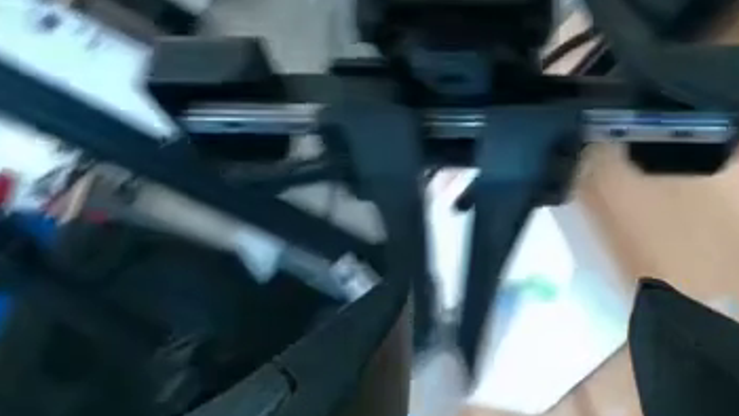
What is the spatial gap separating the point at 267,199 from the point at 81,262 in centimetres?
97.3

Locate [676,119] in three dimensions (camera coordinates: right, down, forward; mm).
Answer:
(93, -27, 196)

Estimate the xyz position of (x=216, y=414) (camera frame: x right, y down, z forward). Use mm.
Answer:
(-14, 19, 66)

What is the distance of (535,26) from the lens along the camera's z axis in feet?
0.63

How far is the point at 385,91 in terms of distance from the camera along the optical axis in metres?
0.20

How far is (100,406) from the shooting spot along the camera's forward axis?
4.684ft

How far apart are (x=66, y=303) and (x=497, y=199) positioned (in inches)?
24.53

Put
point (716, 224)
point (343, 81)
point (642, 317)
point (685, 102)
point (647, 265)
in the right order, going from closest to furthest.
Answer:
point (642, 317), point (685, 102), point (343, 81), point (716, 224), point (647, 265)

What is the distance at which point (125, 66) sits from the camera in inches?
155.36

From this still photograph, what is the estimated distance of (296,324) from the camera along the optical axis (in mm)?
1506

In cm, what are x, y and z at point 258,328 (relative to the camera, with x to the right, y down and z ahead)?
(-22.5, 25.1, 147.9)

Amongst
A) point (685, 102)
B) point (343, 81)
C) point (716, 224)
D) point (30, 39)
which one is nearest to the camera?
point (685, 102)

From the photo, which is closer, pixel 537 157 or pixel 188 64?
pixel 537 157

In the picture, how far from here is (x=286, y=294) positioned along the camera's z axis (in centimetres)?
152.6

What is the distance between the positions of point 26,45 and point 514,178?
411.7cm

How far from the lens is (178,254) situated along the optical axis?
60.42 inches

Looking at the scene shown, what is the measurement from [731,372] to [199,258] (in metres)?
1.53

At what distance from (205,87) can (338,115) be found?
0.138 ft

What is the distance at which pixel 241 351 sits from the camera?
2.631ft

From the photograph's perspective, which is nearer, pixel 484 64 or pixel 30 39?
pixel 484 64

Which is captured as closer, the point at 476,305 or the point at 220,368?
the point at 476,305

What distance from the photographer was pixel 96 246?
1.49 m
